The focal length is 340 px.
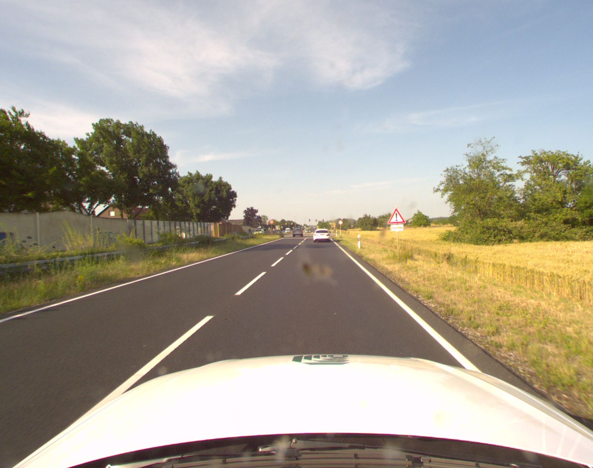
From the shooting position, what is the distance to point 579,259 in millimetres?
12715

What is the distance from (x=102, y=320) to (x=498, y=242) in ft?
84.5

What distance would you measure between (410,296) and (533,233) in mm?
22305

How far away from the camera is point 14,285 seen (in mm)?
8700

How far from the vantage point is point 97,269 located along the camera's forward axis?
10742 mm

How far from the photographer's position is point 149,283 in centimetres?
1019

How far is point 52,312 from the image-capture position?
690 cm

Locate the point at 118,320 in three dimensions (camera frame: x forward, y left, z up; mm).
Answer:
(6034, 2996, -1452)

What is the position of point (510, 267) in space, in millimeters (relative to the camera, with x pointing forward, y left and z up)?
(11861, -7741, -1184)

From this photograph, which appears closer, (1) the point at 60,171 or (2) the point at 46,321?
(2) the point at 46,321

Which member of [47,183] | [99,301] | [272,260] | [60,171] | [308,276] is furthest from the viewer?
[60,171]

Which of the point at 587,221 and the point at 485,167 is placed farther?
the point at 587,221

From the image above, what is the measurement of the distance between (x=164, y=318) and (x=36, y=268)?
6.59 metres

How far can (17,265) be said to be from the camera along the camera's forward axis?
10.1m

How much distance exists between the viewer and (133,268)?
13.1 m

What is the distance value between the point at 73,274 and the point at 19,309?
3.11m

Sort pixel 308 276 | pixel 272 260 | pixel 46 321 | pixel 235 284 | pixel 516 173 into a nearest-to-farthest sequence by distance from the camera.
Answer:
1. pixel 46 321
2. pixel 235 284
3. pixel 308 276
4. pixel 272 260
5. pixel 516 173

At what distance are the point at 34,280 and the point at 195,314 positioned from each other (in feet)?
19.2

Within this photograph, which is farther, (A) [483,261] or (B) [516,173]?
(B) [516,173]

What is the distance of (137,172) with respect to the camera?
45236 mm

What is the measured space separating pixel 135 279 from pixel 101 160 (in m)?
39.8

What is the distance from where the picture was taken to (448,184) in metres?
29.1

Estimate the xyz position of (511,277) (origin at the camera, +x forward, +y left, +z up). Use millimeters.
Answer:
(11806, -7714, -1557)
